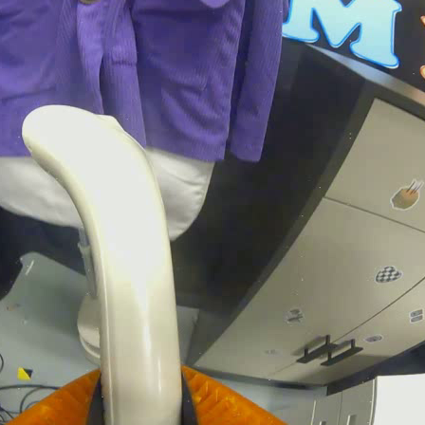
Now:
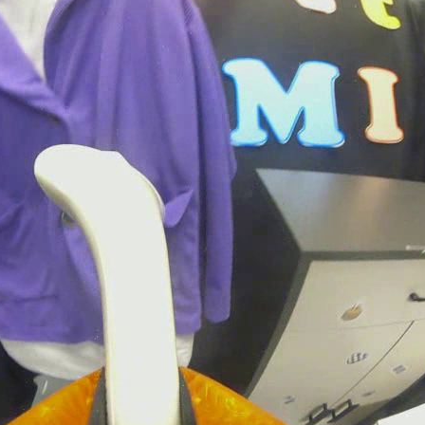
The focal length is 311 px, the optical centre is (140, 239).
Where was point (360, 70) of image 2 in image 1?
[424, 17]
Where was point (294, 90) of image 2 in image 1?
[353, 7]
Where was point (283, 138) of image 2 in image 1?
[335, 43]
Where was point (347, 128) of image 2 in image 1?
[403, 57]
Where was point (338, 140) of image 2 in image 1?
[392, 63]
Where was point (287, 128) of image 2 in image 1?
[341, 35]
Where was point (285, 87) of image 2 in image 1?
[344, 2]
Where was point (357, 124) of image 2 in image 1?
[413, 58]
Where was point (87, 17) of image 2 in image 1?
out of view
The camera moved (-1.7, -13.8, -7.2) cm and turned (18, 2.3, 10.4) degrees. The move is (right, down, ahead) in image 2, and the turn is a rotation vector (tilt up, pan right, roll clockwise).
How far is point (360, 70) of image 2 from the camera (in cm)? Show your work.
Match in image 1: (424, 17)
Lens distortion: too large to triangulate
Depth ≈ 62.6 cm
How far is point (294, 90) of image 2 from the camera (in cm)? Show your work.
Match in image 1: (353, 7)
Lens distortion: too large to triangulate
Depth ≈ 70.5 cm
